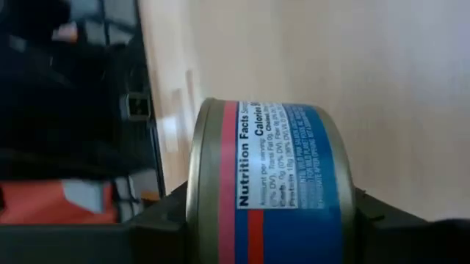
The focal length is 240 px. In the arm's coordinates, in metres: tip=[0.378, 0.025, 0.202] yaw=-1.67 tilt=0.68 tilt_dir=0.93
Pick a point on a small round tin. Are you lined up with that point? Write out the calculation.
Small round tin: at (268, 182)
Where the gripper would land, going straight down: (346, 146)
Offset right in the picture: about 0.023 m, ignoring height (the point only appears left of the landing spot because of the viewpoint)
Offset up in the picture: about 0.006 m, ignoring height (the point only appears below the landing spot because of the viewpoint)
Picture right, in the arm's axes = (cos(yaw), sin(yaw)) = (cos(-1.67), sin(-1.67)) = (-0.099, -0.995)
Picture up, in the arm's axes = (-sin(yaw), cos(yaw)) = (0.995, -0.099)
Move = offset right * picture right + offset up * picture up = 0.023 * (-0.099, -0.995) + 0.006 * (0.995, -0.099) = (0.004, -0.023) m
Target = tip + move = (0.378, 0.025) + (0.004, -0.023) = (0.382, 0.002) m
Distance to move = sqrt(0.004^2 + (-0.023)^2) = 0.023 m
Lined up (within 0.02 m)? 0.023 >= 0.02, so no
